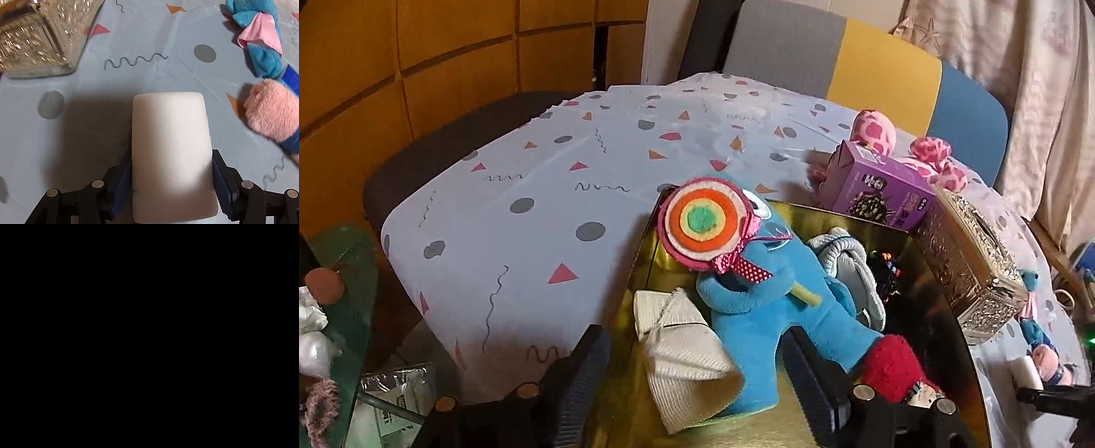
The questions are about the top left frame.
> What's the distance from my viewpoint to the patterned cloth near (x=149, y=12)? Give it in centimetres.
The distance from the camera to the patterned cloth near (x=149, y=12) is 18.7 centimeters.
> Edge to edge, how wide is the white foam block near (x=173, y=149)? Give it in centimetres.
The estimated width of the white foam block near (x=173, y=149) is 5.1 centimeters.
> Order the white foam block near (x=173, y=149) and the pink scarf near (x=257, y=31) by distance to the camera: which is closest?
Of the white foam block near (x=173, y=149) and the pink scarf near (x=257, y=31), the shallower in depth is the white foam block.
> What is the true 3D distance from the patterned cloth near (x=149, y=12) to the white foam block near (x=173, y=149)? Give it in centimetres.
The straight-line distance between the patterned cloth near (x=149, y=12) and the white foam block near (x=173, y=149) is 18.0 centimeters.
